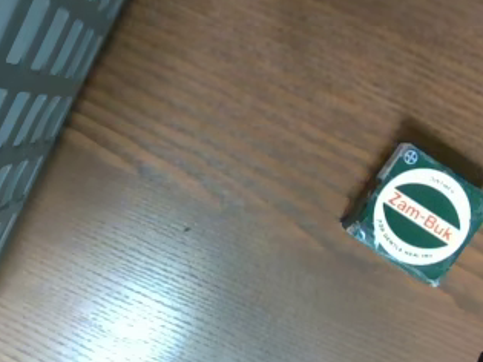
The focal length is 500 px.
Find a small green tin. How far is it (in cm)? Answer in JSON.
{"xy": [422, 210], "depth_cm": 28.6}
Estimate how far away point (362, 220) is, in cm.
28.9
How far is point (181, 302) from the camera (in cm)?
32.9
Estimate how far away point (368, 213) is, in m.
0.288
